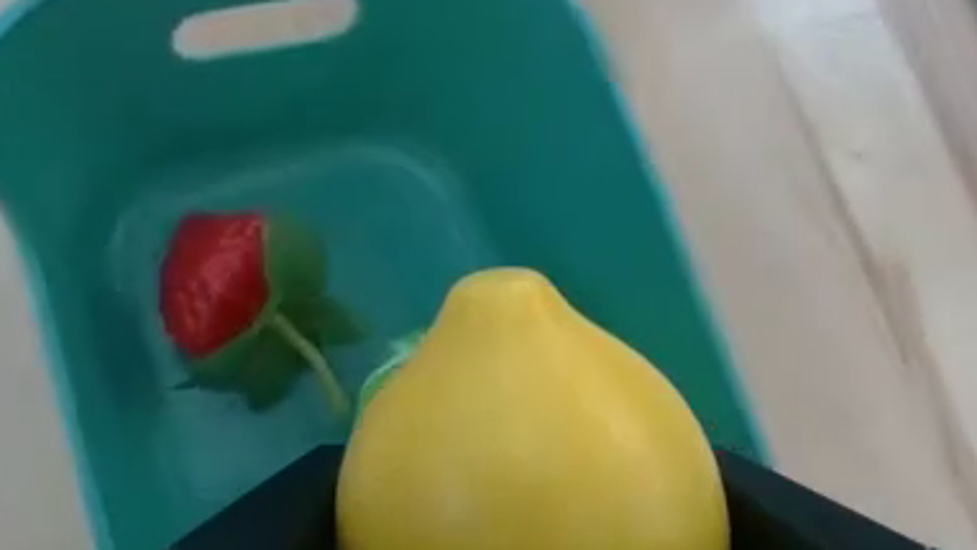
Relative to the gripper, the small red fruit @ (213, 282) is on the left.
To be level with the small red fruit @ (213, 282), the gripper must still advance 2 inches.
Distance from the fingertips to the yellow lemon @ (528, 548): 1 inch.
